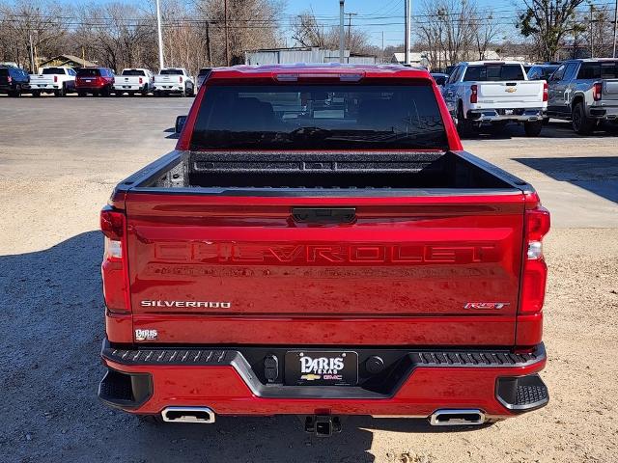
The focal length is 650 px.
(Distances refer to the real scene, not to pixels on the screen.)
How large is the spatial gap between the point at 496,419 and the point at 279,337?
1.13 metres

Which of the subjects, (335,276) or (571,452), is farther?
(571,452)

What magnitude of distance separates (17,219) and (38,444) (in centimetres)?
611

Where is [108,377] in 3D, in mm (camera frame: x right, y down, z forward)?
(-939, 686, 3031)

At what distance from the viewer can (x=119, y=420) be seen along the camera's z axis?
3.88 metres

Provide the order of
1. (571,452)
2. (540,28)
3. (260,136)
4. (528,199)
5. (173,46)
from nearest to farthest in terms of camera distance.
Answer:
1. (528,199)
2. (571,452)
3. (260,136)
4. (540,28)
5. (173,46)

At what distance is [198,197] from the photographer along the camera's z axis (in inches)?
105

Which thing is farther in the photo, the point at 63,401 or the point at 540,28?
the point at 540,28

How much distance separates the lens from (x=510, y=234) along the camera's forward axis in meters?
2.70

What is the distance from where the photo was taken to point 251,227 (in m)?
2.70

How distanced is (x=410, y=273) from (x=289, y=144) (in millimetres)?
1969

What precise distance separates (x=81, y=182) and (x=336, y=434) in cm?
934

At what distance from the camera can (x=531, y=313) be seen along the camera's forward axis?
2.80 metres

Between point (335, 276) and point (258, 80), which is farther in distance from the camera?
point (258, 80)

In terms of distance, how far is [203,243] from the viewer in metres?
2.71

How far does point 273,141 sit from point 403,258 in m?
1.98

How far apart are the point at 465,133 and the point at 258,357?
18456mm

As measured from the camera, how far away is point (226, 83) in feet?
13.7

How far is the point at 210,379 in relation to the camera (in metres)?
2.79

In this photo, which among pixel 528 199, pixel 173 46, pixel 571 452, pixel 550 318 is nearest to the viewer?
pixel 528 199

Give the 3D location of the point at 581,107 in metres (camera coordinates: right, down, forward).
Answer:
(7.89, -3.59, 18.70)

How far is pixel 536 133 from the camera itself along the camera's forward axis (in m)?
19.2

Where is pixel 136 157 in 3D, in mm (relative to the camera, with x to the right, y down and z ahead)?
(-3990, -1710, 14969)
